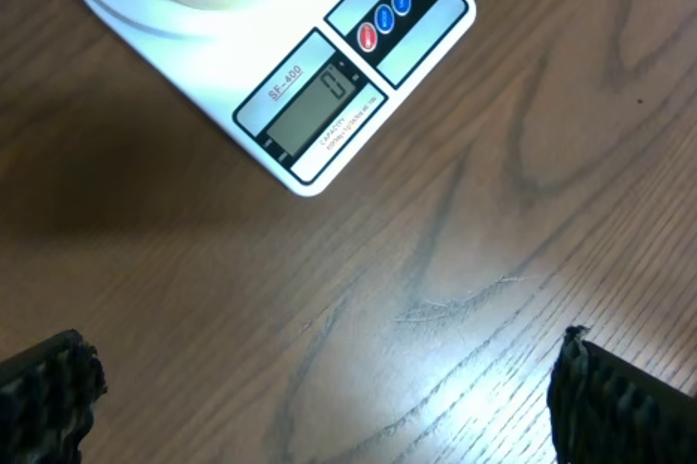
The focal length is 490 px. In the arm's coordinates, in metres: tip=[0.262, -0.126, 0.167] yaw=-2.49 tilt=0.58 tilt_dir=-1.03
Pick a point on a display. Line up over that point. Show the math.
Display: pixel (330, 90)
Where the gripper would land: (304, 295)
Error right in the image ≈ 0.011 m
Error up in the image ≈ 0.111 m
Image right, in the arm's axes = (cos(yaw), sin(yaw)) = (cos(-2.49), sin(-2.49)) = (-0.795, -0.606)
Image up, in the arm's axes = (-sin(yaw), cos(yaw)) = (0.606, -0.795)
Move = error right × image right + error up × image up = 0.011 × (-0.795, -0.606) + 0.111 × (0.606, -0.795) = (0.059, -0.095) m
Goal = tip + move = (0.262, -0.126) + (0.059, -0.095) = (0.321, -0.221) m
Distance to move = √(0.059² + (-0.095)²) = 0.112 m
Already lined up (within 0.02 m)? 0.112 ≥ 0.02, so no
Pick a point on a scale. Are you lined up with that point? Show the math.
Scale: pixel (300, 66)
Where the gripper would land: (304, 295)
Error right in the image ≈ -0.005 m
Error up in the image ≈ 0.122 m
Image right, in the arm's axes = (cos(yaw), sin(yaw)) = (cos(-2.49), sin(-2.49)) = (-0.795, -0.606)
Image up, in the arm's axes = (-sin(yaw), cos(yaw)) = (0.606, -0.795)
Move = error right × image right + error up × image up = -0.005 × (-0.795, -0.606) + 0.122 × (0.606, -0.795) = (0.078, -0.094) m
Goal = tip + move = (0.262, -0.126) + (0.078, -0.094) = (0.340, -0.220) m
Distance to move = √(0.078² + (-0.094)²) = 0.122 m
Lined up (within 0.02 m)? 0.122 ≥ 0.02, so no
